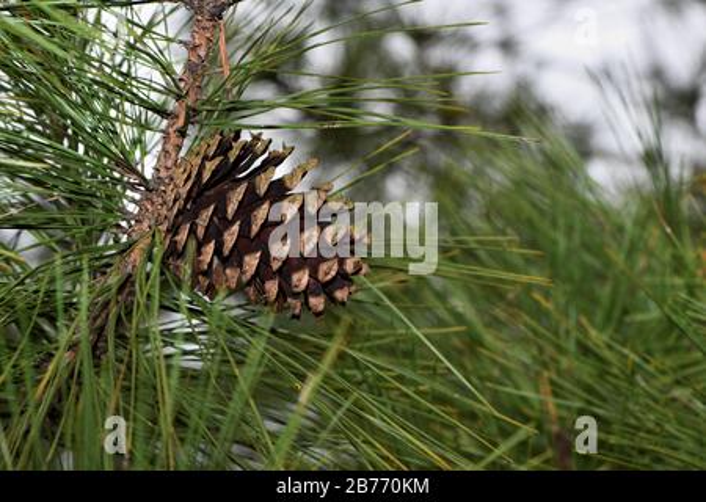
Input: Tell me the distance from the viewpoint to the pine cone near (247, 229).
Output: About 68.1 centimeters from the camera.
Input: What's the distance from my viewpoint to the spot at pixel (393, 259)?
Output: Its depth is about 74.6 centimeters.
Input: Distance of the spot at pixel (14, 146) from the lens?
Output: Roughly 70.6 centimeters.
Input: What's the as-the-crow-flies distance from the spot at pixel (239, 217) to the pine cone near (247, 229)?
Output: It's about 0.6 centimeters.
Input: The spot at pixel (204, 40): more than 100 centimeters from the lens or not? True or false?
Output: false
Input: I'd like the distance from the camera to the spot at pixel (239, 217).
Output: About 68.2 centimeters from the camera.
